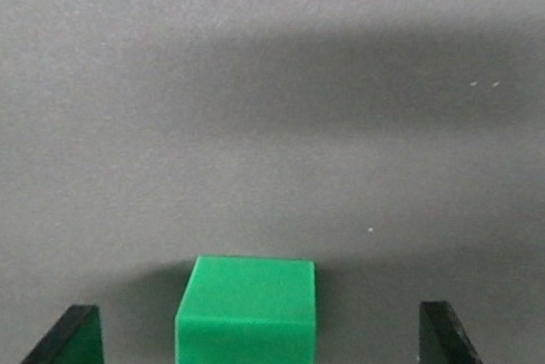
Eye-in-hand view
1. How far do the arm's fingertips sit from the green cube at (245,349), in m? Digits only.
0.012
